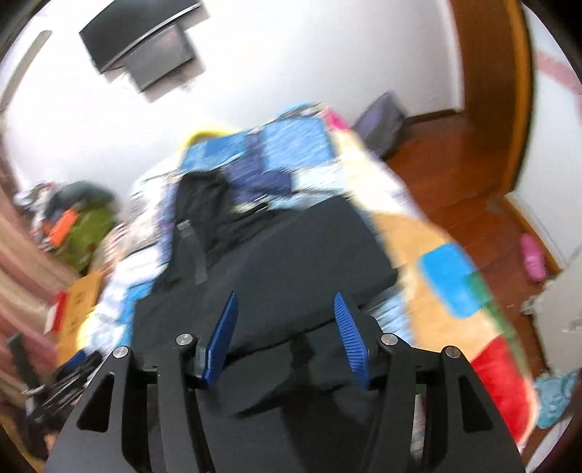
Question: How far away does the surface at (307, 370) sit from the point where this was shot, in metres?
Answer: It's about 0.181 m away.

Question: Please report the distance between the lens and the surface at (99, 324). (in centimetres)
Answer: Close to 41.9 cm.

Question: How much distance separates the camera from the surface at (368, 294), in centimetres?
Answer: It's roughly 21.0 cm from the lens.

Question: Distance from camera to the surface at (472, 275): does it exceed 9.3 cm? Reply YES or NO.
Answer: YES.

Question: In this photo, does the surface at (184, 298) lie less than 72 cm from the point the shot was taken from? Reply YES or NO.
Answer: YES.

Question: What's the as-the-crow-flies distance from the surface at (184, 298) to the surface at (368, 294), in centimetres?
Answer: I get 30.2 cm.

